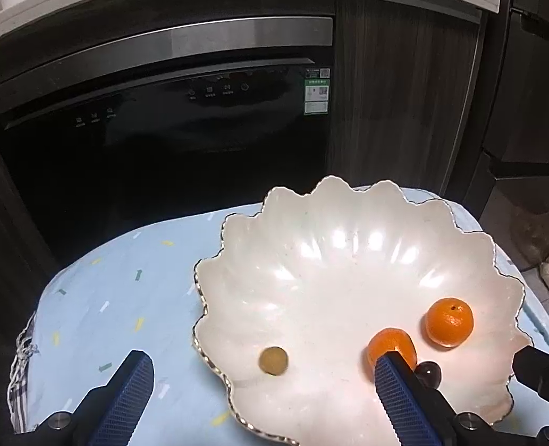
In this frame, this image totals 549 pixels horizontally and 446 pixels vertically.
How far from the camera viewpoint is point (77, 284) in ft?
1.055

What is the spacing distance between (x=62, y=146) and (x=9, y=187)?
14.4 cm

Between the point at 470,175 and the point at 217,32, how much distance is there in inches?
23.79

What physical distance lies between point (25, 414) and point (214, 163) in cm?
47.8

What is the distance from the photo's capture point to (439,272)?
1.006 feet

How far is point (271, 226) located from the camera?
321 millimetres

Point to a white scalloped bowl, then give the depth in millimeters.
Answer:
(321, 246), 339 millimeters

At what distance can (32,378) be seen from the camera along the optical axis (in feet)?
0.738

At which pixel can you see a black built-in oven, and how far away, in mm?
(172, 129), 504 mm

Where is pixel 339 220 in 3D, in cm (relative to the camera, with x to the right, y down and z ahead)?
(6.9, -0.4, 34.5)

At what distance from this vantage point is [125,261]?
352 mm

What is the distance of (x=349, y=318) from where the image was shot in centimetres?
28.7

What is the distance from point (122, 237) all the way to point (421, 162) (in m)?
0.613

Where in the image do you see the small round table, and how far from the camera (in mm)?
(141, 289), 319 mm

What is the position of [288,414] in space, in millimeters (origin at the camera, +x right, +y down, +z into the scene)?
(11, 137, 206)

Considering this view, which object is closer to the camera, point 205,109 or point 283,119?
point 205,109

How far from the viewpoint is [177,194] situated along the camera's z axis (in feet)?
1.927

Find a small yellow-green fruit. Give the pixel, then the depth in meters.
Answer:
[273,361], 0.242 meters

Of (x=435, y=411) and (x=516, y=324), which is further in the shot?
(x=516, y=324)

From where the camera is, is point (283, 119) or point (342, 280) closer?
point (342, 280)

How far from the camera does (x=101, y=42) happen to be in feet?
1.235
